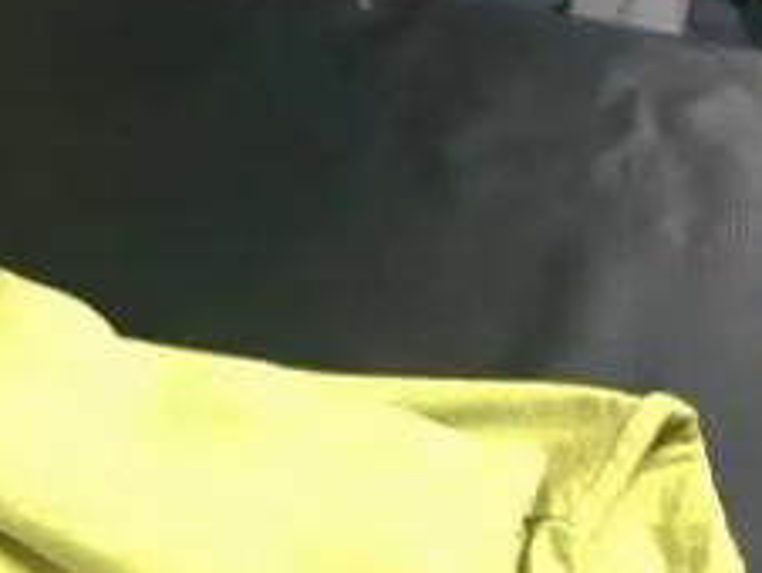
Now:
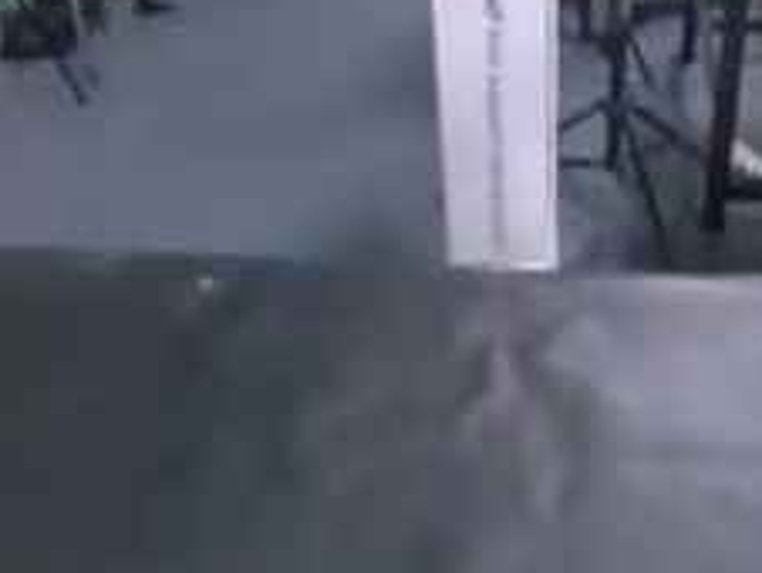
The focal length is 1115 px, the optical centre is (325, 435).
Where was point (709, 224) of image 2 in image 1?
out of view
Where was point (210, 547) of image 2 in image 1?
[358, 230]
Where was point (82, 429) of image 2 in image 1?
[241, 116]
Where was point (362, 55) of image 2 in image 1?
out of view
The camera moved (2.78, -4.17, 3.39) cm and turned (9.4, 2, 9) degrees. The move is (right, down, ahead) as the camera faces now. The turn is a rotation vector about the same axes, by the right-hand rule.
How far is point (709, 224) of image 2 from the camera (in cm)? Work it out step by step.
Match in image 1: out of view, so can't triangulate
Estimated depth ≈ 212.6 cm
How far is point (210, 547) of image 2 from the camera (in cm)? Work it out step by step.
Match in image 1: (358, 230)
Lens distortion: small
Without the rotation = (358, 230) rotated by (-9.4, -2, -9) degrees = (301, 415)
Disparity in y = 415 - 547 = -132 px
Pixels from centre = 415 - 435 = -20 px
Depth = (focal length · move down - pixels from centre · move ahead) / disparity = (1115 · (-4.17) - (-20) · 3.39) / (-132) = (-4649.55 - (-67.8)) / (-132) = -4581.75 / (-132) = 34.7 cm
